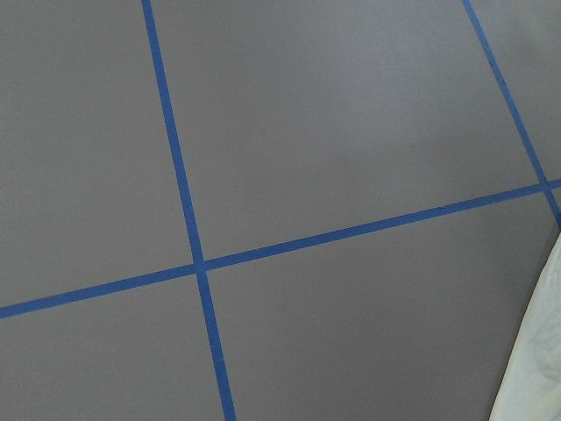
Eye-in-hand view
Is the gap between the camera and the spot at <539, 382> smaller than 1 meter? Yes.
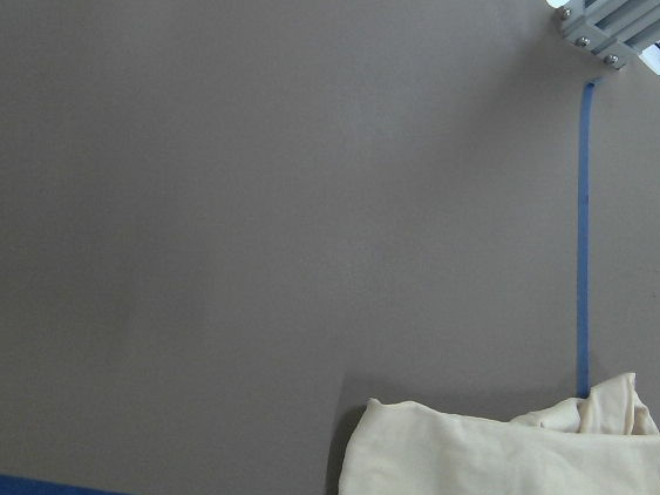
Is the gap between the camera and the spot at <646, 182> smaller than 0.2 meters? No.
